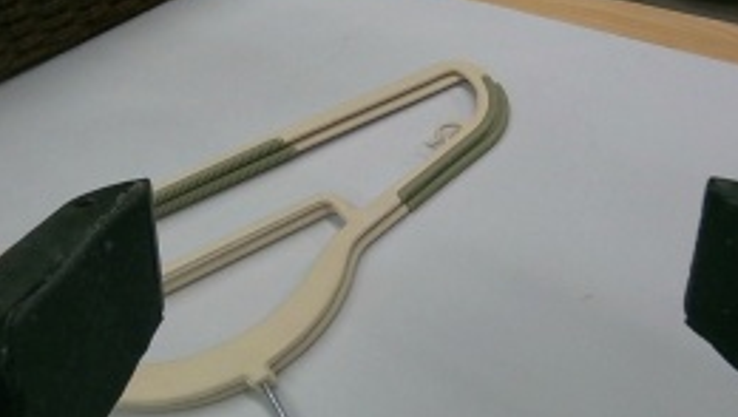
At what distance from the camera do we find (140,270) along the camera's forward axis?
91 mm

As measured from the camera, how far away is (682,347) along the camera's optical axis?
0.791ft

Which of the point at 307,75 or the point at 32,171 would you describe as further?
the point at 307,75

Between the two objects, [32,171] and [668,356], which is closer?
[668,356]

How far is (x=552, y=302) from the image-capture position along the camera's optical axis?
0.262 m

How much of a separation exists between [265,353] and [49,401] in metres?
0.183

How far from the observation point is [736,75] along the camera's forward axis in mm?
367

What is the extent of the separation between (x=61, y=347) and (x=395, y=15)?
423 millimetres

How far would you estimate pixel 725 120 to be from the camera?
0.338 metres

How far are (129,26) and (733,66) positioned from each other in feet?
1.416

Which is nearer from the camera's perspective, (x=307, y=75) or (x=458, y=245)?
(x=458, y=245)

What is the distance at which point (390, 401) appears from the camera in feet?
0.772

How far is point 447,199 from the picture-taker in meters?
0.311

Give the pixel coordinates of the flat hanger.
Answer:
(336, 239)

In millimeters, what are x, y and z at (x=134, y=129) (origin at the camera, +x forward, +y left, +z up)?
(376, 145, 49)

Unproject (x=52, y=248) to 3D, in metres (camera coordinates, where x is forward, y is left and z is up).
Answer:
(0.075, 0.039, -0.005)

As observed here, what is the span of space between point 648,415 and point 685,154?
15.5 cm

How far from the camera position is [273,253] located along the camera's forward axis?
0.293 metres
